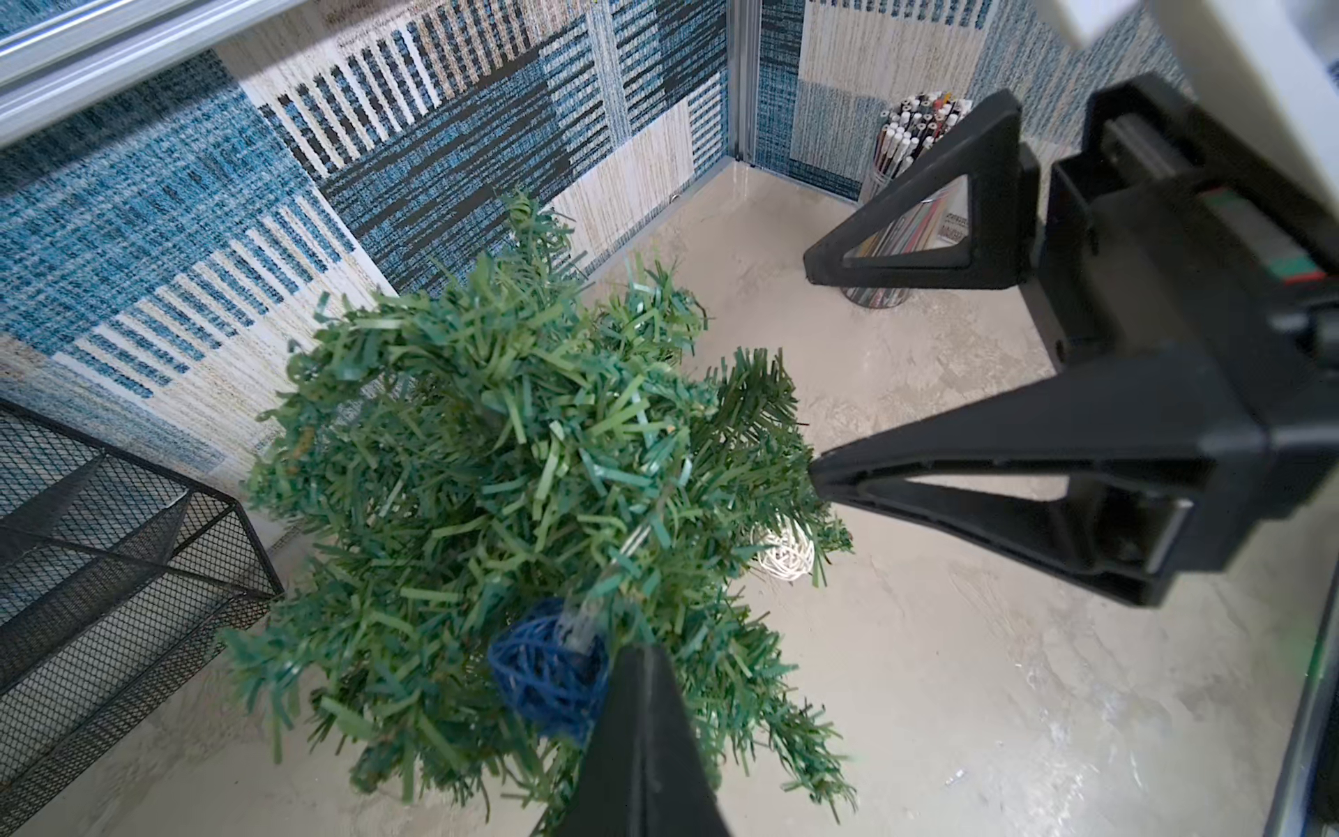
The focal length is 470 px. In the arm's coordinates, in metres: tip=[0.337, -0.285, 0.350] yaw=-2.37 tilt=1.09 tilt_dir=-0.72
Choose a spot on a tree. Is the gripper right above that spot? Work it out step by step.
Tree: pixel (504, 457)
Going straight down, the gripper lands at: (717, 737)
Gap right in the picture ~ -0.040 m
Gap up in the picture ~ 0.050 m
Picture right, in the arm's axes = (cos(yaw), sin(yaw)) = (cos(-2.37), sin(-2.37)) = (-0.717, -0.697)
Picture up, in the arm's axes = (-sin(yaw), cos(yaw)) = (0.697, -0.717)
Move = gap right * picture right + gap up * picture up = -0.040 * (-0.717, -0.697) + 0.050 * (0.697, -0.717) = (0.064, -0.008) m
Target = tip + move = (0.337, -0.285) + (0.064, -0.008) = (0.401, -0.293) m
Length of the move = sqrt(0.064**2 + (-0.008)**2) = 0.064 m
Lined up (within 0.02 m)? 0.064 >= 0.02, so no
